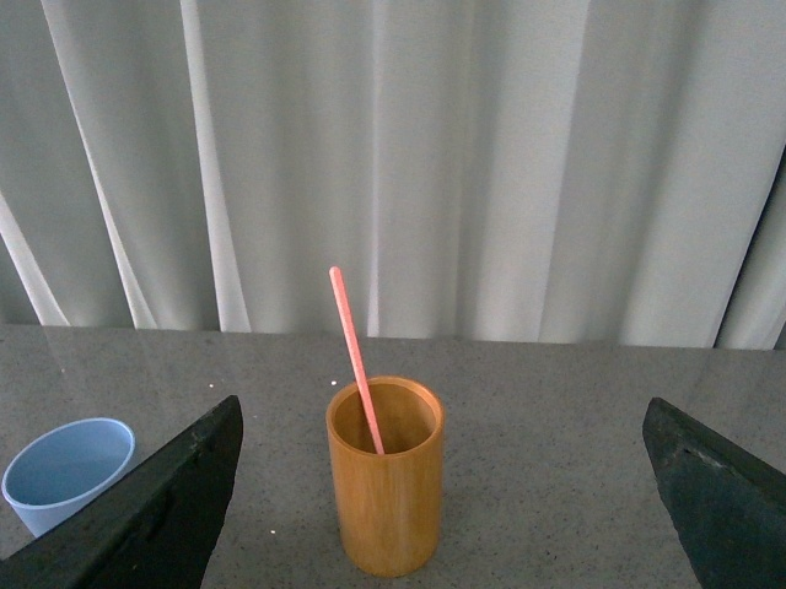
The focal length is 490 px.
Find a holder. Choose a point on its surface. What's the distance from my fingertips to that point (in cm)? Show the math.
Where the fingertips would meet: pixel (432, 410), depth ≈ 10.0 cm
Holder: pixel (385, 477), depth ≈ 31.4 cm
Ahead = object depth - fingertip depth = 31.4 - 10.0 = 21.4 cm
Right of the fingertips ≈ -1.4 cm
Down from the fingertips ≈ 9.2 cm
Distance = √(ahead² + right² + down²) = √(21.4² + (-1.4)² + 9.2²) = 23.3 cm
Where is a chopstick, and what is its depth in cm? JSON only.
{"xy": [356, 358], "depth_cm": 36.0}
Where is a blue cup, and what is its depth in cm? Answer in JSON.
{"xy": [69, 473], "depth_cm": 37.0}
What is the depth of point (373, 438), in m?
0.364
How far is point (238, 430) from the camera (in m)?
0.099
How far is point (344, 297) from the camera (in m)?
0.360
